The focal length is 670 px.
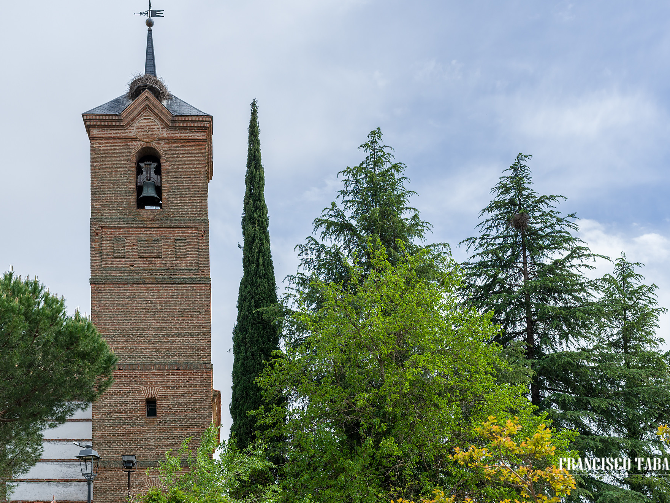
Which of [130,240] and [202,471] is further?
[130,240]

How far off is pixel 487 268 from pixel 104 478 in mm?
12494

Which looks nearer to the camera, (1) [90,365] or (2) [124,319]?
(1) [90,365]

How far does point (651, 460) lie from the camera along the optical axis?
17596 mm

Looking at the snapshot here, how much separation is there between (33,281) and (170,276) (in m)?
3.96

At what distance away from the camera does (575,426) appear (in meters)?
18.4

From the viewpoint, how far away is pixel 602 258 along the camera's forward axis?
67.9 feet

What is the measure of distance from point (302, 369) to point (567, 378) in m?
8.12

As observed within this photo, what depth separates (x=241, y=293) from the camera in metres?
18.9

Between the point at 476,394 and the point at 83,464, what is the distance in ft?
29.0

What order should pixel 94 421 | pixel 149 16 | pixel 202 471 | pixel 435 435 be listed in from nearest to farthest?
pixel 202 471
pixel 435 435
pixel 94 421
pixel 149 16

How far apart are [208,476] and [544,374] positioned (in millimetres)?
11362

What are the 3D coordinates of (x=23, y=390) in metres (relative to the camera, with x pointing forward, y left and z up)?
(13.56, 6.25, -2.79)

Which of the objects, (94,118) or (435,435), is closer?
(435,435)

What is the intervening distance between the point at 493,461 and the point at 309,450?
3.84 metres

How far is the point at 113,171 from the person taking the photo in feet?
59.4

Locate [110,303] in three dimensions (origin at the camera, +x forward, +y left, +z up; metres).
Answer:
(17.14, 5.70, -1.33)

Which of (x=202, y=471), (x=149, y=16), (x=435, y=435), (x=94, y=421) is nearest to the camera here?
(x=202, y=471)

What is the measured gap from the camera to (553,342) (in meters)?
20.0

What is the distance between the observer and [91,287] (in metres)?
17.2

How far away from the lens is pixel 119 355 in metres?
16.9

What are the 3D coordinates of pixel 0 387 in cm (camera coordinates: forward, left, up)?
(1330, 657, -268)

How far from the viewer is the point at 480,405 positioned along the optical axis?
14550mm
